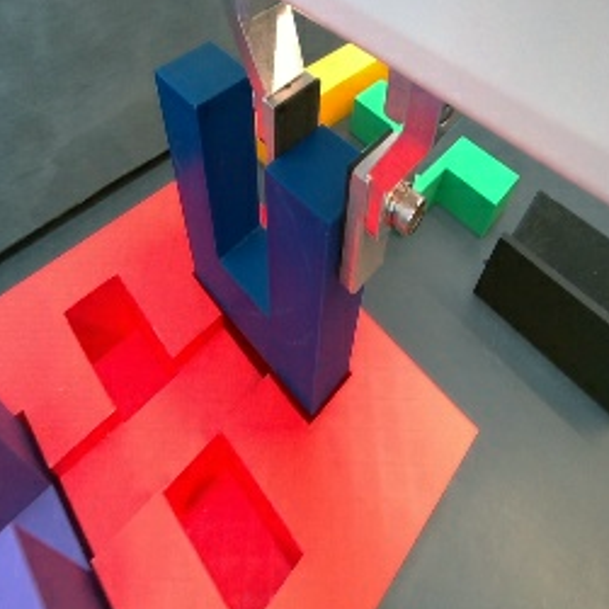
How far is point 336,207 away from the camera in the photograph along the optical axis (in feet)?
0.416

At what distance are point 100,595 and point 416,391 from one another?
167 millimetres

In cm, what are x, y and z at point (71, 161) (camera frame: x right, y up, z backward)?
(-19.8, 9.2, -31.8)

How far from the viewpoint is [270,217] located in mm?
147

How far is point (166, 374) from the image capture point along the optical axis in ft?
0.809

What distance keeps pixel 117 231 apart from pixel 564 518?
1.024 ft

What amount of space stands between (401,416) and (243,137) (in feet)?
0.433

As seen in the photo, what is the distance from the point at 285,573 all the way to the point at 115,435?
0.343 feet

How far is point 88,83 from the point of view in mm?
323

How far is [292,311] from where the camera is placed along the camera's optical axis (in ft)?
0.549

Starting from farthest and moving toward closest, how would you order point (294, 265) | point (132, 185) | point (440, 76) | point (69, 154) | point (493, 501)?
point (132, 185)
point (69, 154)
point (493, 501)
point (294, 265)
point (440, 76)

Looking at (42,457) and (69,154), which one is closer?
(42,457)

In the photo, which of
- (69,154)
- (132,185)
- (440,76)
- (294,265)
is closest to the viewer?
(440,76)

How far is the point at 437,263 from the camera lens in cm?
32.7

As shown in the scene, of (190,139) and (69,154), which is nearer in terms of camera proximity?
(190,139)

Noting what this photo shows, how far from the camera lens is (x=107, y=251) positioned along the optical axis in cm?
23.8

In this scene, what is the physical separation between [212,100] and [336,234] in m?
0.074

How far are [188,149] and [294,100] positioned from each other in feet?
0.211

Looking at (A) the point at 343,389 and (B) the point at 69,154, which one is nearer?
(A) the point at 343,389

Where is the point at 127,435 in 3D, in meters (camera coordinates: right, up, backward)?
(-0.092, -0.051, -0.194)

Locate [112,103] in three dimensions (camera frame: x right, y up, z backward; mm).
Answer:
(-171, 135, -334)

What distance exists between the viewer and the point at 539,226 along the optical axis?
32.2 centimetres

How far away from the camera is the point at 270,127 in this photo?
13.4 centimetres
